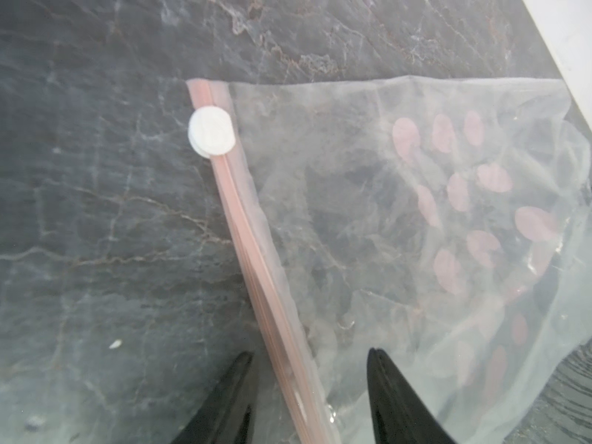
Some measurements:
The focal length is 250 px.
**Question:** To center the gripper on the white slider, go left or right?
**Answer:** Left.

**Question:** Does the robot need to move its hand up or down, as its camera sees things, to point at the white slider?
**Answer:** Up.

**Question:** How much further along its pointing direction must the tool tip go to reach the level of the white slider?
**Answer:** Around 3.4 centimetres.

